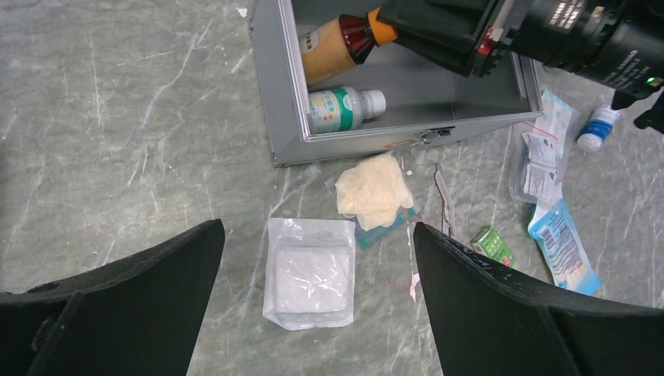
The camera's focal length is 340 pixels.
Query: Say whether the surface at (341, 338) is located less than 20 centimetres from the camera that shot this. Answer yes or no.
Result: No
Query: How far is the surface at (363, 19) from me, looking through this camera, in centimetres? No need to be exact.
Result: 28 centimetres
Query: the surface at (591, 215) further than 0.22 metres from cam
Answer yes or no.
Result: Yes
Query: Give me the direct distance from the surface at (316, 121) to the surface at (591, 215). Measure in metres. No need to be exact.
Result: 0.47 metres
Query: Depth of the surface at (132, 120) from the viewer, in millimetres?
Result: 311 millimetres
